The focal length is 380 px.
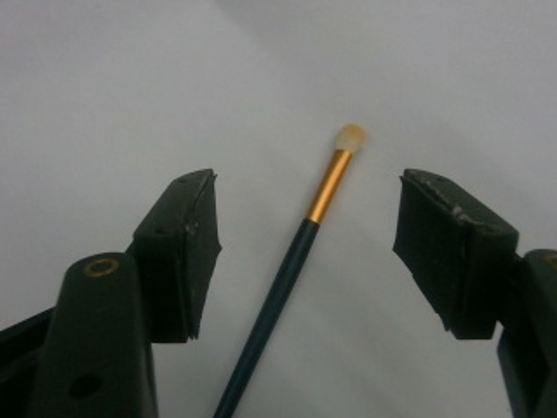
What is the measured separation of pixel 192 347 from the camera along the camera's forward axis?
14.5 cm

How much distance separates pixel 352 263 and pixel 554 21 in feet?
0.557

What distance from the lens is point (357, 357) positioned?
147mm

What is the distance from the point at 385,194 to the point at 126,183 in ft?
0.365

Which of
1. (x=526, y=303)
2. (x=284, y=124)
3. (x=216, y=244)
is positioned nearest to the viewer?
(x=526, y=303)

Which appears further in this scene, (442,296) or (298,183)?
(298,183)

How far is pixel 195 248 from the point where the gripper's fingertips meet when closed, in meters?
0.040

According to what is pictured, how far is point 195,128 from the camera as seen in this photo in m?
0.168

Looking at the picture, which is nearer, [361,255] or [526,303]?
[526,303]

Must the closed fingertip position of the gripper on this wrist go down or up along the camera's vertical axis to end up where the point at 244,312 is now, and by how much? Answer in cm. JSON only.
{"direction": "down", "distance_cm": 3.4}

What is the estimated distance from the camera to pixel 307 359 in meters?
0.146

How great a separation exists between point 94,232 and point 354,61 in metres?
0.140

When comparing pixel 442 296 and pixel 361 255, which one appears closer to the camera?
pixel 442 296

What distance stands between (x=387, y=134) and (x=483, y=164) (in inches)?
1.80

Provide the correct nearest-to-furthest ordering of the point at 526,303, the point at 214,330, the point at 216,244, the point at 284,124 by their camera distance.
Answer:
the point at 526,303, the point at 216,244, the point at 214,330, the point at 284,124

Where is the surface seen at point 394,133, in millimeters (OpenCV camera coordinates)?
(53, -35, 173)

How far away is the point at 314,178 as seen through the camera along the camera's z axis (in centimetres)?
16.5

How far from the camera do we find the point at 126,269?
72 millimetres

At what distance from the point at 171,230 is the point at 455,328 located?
0.063 meters

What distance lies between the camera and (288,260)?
15.1cm

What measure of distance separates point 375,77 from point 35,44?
16.0 cm

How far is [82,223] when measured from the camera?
0.155 meters

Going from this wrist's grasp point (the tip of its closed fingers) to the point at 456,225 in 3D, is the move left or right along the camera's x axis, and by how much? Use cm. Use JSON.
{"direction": "right", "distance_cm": 2.7}

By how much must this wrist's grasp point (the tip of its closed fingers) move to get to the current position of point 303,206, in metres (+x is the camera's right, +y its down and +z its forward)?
(0.001, -0.008, 0.049)

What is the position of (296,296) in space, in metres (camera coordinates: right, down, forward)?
(0.007, 0.035, 0.152)

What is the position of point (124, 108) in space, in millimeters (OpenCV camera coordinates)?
(-69, -45, 169)

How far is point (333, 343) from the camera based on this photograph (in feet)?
0.486
